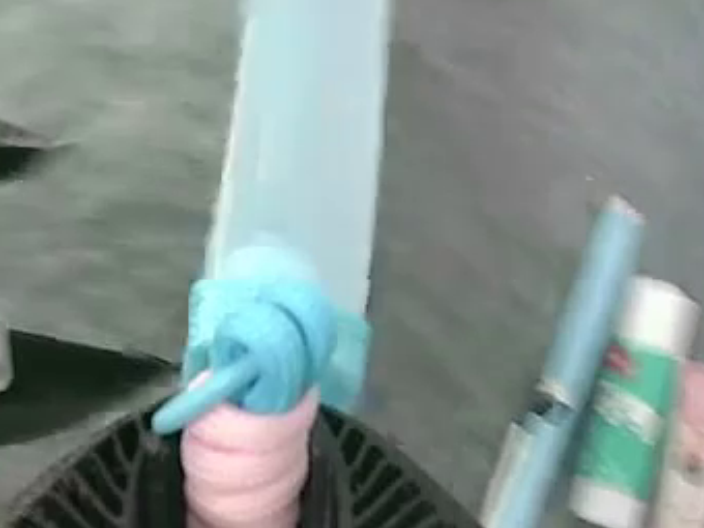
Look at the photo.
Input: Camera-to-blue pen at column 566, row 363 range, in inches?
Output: 12.8 in, roughly.
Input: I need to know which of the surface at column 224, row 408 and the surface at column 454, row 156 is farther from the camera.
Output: I think the surface at column 454, row 156.
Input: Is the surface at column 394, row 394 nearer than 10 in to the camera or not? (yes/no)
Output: No
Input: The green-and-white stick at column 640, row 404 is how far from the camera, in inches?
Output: The camera is 12.6 in from the green-and-white stick at column 640, row 404.
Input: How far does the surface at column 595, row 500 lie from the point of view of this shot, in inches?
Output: 12.3 in.
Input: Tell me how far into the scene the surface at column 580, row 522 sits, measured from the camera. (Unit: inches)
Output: Its depth is about 12.6 in.
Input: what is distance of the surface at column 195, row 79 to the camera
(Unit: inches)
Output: Roughly 12.6 in.
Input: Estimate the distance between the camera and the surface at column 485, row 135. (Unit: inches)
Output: It's roughly 13.2 in from the lens.
